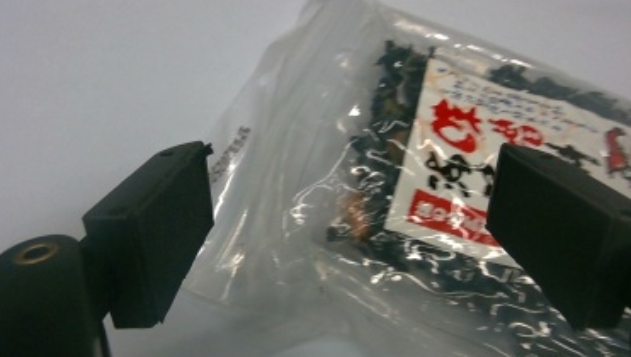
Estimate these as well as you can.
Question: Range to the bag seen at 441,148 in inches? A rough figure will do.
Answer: 6 in

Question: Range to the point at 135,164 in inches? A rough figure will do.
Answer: 5 in

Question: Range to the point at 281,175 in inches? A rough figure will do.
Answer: 5 in

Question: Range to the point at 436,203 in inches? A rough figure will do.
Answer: 5 in

